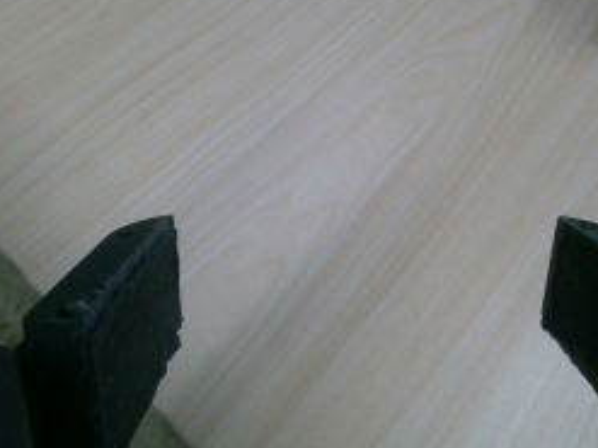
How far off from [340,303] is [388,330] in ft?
0.084

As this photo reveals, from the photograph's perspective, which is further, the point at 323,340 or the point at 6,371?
the point at 323,340

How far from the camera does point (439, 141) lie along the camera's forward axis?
0.955 feet

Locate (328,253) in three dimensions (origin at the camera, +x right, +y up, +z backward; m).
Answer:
(0.015, -0.014, -0.259)

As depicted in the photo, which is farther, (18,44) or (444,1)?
(444,1)

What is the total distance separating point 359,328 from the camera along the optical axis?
24.4 cm

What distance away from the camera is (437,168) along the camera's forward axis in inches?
11.15

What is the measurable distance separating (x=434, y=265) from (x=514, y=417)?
7.7cm

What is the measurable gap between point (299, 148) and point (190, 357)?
121mm

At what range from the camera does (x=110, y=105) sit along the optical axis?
0.289 meters

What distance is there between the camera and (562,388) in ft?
0.777

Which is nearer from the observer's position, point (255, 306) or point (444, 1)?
point (255, 306)

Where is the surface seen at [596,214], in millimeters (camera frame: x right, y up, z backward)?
(161, 5, -277)

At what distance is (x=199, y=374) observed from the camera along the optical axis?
0.760 feet

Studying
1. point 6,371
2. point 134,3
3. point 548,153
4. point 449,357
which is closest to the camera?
point 6,371

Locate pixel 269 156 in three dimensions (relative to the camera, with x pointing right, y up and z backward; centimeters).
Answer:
(-1.5, 3.6, -28.1)

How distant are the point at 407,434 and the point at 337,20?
0.241 m

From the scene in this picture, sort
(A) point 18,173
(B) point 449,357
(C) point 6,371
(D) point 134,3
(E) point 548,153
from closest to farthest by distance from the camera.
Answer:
(C) point 6,371 → (B) point 449,357 → (A) point 18,173 → (E) point 548,153 → (D) point 134,3

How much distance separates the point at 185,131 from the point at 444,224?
0.146 m

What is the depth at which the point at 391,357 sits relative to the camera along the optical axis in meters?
0.239

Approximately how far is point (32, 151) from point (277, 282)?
5.69 inches

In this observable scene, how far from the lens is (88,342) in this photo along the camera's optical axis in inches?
2.66

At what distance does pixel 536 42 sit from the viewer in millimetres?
329
